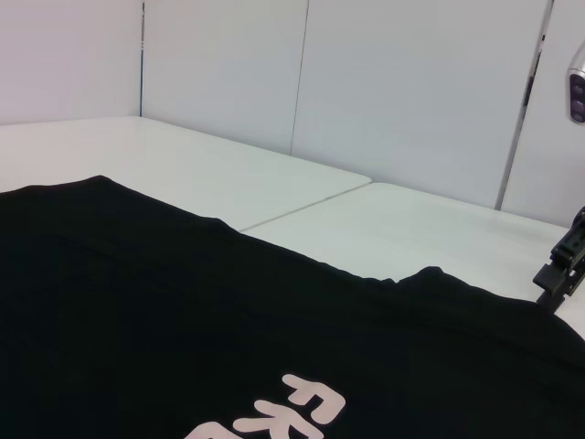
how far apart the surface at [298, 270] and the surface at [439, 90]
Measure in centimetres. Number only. 47.4
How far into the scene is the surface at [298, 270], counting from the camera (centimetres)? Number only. 55.9
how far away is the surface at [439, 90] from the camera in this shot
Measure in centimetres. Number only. 88.4
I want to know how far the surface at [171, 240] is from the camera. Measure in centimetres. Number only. 59.3
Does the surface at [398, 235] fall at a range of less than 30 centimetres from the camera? no
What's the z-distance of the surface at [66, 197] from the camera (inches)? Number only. 26.6
